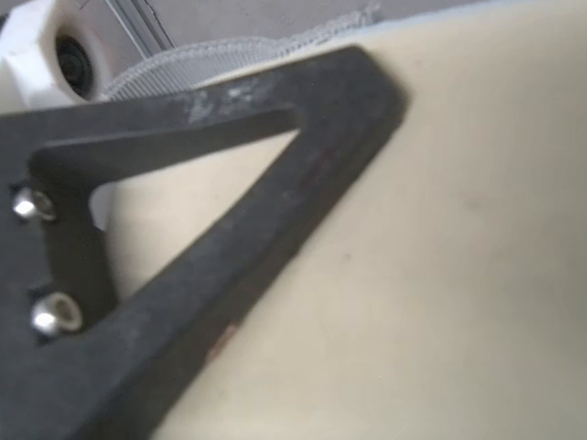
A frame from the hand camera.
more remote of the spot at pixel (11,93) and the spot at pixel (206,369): The spot at pixel (11,93).
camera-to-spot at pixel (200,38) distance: 620 mm.
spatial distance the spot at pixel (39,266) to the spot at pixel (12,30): 90 mm.
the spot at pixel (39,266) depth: 71 mm.
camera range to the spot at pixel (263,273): 69 mm.
